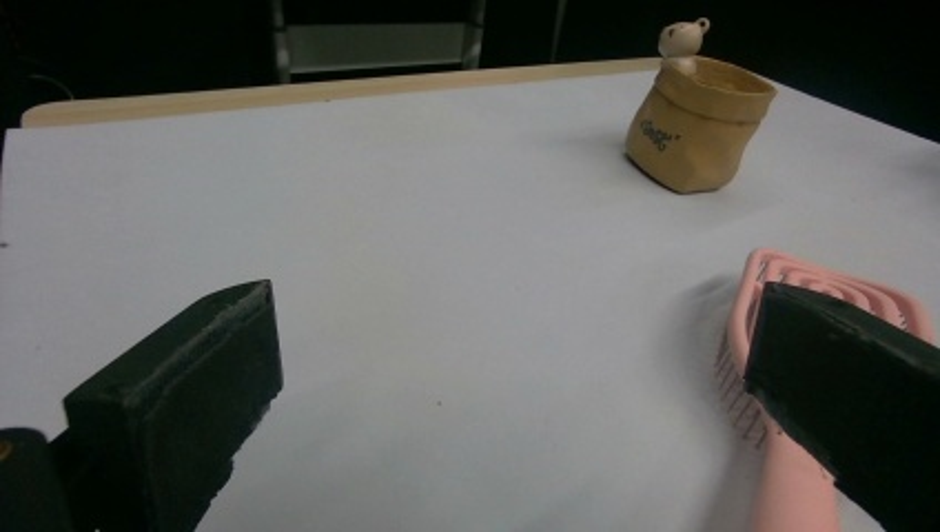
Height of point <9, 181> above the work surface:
0.0 cm
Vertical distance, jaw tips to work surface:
8.7 cm
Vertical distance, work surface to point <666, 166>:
1.7 cm
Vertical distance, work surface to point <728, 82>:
6.8 cm
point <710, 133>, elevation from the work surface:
4.9 cm
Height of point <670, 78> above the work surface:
7.1 cm
